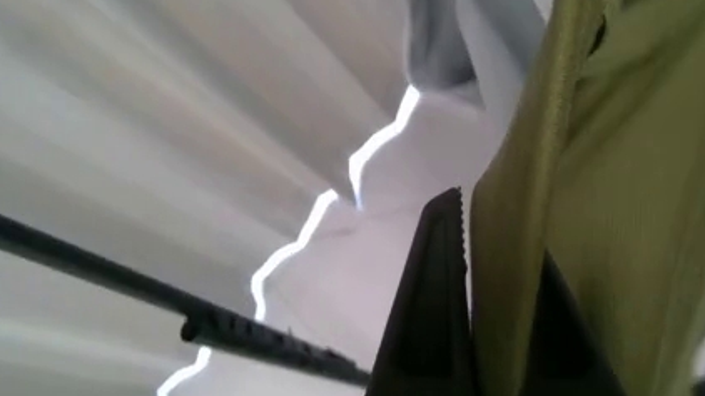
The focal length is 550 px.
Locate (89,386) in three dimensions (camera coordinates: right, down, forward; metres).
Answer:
(-0.619, 0.451, 1.356)

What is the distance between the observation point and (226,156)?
1274 mm

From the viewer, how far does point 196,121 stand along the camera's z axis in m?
1.190

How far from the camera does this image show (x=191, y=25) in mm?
1086

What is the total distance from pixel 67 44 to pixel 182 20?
0.198 metres

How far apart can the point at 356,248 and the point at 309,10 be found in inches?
22.89

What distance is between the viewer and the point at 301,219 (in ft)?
4.915

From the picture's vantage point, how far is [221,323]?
1.711ft

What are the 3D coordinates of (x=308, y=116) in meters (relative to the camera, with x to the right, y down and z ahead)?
(-0.101, -0.196, 1.352)

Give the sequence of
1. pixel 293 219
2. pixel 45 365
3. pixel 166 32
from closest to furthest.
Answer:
1. pixel 166 32
2. pixel 45 365
3. pixel 293 219

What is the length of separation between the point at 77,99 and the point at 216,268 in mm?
533

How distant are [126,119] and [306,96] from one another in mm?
404

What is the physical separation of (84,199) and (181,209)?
202mm

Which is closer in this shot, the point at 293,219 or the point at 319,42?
the point at 319,42

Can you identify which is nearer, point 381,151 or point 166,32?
point 166,32

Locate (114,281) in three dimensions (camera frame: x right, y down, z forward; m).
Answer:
(-0.185, 0.067, 0.452)

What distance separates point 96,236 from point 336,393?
615 millimetres

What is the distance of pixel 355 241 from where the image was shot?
1.431 meters

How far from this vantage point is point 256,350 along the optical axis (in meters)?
0.560

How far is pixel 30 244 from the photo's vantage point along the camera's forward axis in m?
0.409

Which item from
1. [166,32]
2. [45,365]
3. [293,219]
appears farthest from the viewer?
[293,219]

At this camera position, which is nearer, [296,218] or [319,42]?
[319,42]

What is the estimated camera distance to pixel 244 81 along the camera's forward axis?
1208mm
